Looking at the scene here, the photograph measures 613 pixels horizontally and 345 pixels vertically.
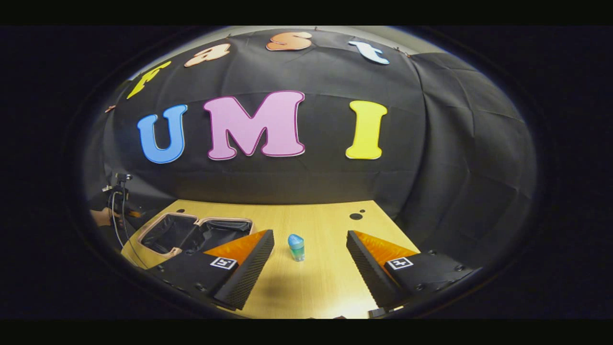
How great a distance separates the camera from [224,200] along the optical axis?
639 millimetres

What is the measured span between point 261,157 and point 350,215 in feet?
1.51

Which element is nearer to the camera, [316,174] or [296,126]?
[296,126]

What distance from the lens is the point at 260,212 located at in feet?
2.10

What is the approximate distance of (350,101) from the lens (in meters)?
0.42

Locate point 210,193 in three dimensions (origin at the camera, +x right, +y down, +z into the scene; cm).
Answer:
(-48.3, 5.3, 60.3)

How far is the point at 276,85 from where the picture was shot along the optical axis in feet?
1.20

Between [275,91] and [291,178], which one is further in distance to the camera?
[291,178]

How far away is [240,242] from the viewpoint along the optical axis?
0.11 m

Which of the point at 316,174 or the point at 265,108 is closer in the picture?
the point at 265,108

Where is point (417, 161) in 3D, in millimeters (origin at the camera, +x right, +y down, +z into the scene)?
(597, -136, 588)

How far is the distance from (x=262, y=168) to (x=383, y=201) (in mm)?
648

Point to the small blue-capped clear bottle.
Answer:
[296,247]

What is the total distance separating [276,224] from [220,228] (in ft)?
0.78

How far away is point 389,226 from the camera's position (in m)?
0.51

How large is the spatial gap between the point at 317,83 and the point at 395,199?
0.78 m

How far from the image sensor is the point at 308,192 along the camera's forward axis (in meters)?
0.65

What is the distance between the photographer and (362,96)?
41.0 cm
